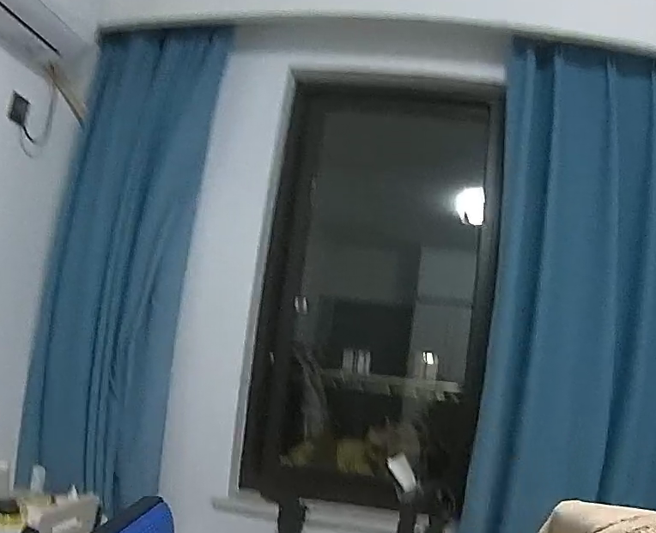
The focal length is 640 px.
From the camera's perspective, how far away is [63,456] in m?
1.936

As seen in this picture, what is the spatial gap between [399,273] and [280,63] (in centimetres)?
85.5

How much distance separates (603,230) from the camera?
1.799 metres

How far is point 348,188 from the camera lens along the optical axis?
2213mm

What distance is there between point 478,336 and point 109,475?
1276 mm

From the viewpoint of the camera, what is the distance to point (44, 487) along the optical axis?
1914 millimetres

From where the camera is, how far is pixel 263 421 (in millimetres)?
2080

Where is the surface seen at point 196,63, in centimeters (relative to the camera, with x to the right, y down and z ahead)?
(-46.8, -72.6, 218.0)

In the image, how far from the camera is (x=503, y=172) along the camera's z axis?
2051mm

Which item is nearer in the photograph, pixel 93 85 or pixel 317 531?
pixel 317 531

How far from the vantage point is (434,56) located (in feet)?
6.949

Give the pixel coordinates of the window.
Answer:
(374, 305)

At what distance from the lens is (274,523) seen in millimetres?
1901

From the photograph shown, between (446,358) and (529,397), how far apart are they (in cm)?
36.8

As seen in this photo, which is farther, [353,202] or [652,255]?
[353,202]

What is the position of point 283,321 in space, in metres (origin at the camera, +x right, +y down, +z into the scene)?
(-0.148, 0.182, 2.149)

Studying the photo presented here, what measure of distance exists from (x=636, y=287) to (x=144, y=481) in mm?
1645
